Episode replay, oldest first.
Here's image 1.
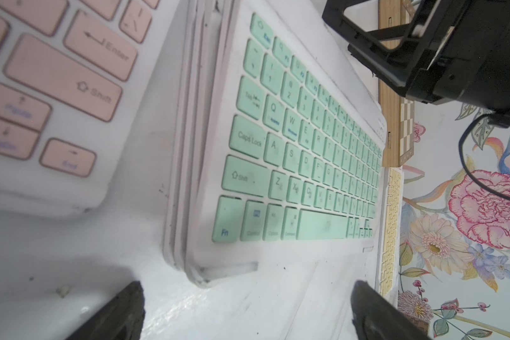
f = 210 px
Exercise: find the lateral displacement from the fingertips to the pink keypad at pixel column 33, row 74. left: 6.8 cm
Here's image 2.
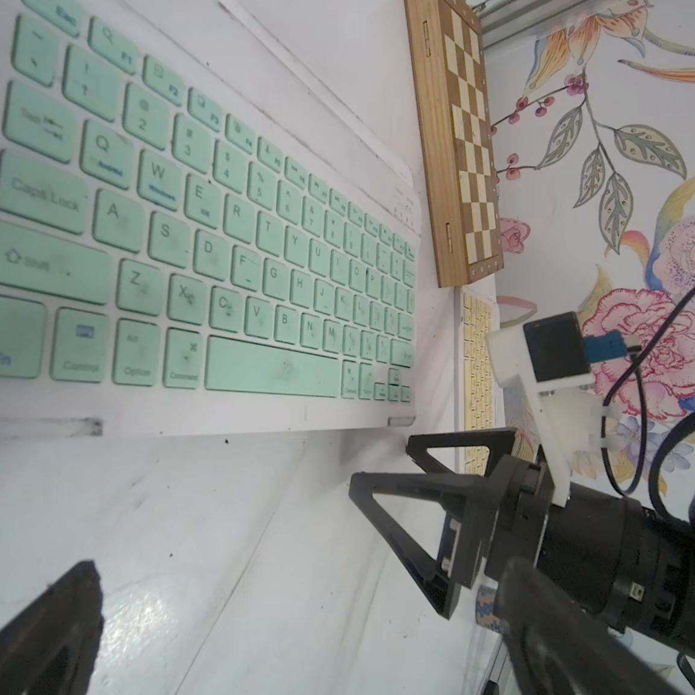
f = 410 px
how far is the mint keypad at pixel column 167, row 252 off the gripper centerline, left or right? left: 4.7 cm
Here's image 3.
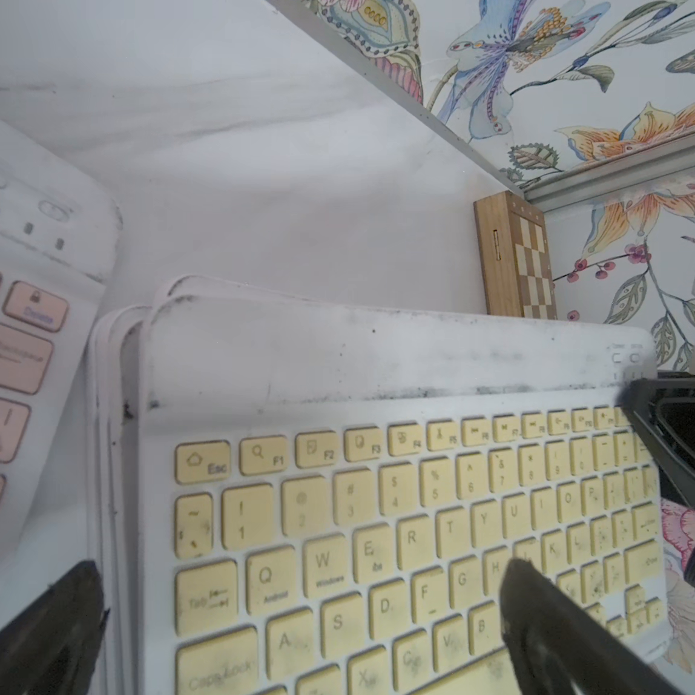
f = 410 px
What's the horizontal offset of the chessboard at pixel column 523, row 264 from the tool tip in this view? right: 19.8 cm
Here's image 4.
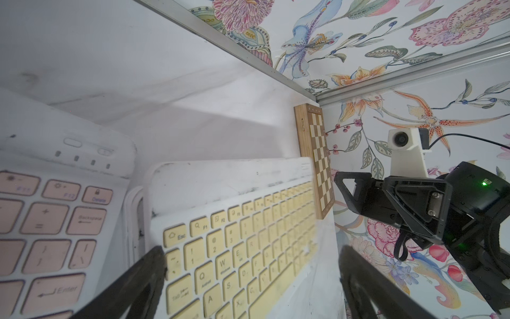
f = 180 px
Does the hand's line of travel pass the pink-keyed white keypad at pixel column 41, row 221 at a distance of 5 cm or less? nope
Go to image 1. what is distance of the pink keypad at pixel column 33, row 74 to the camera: roughly 6.7 cm
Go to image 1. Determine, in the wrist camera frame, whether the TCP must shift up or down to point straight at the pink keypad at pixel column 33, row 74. up
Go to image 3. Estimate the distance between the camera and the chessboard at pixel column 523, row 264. roughly 36.7 cm
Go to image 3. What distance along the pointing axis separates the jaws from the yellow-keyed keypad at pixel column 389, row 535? roughly 2.9 cm
